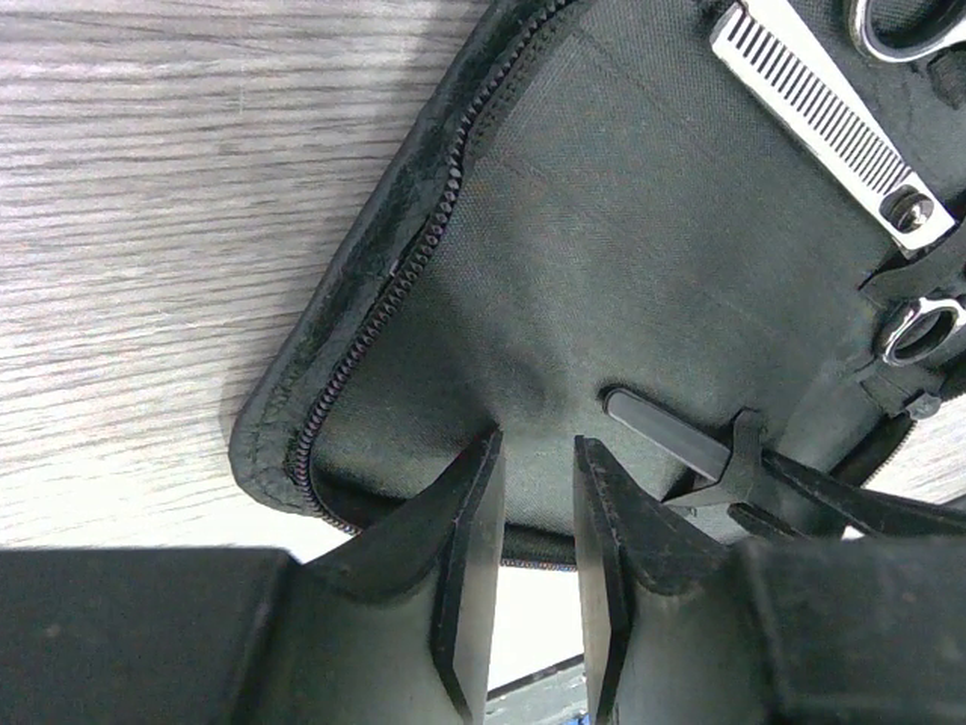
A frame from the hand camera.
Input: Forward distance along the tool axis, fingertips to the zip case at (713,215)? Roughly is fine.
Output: 26 mm or so.
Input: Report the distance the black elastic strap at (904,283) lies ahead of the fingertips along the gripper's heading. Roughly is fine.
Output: The black elastic strap at (904,283): 41 mm.
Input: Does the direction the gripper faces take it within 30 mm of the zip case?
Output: nope
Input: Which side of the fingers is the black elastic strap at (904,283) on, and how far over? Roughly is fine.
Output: About 95 mm right.
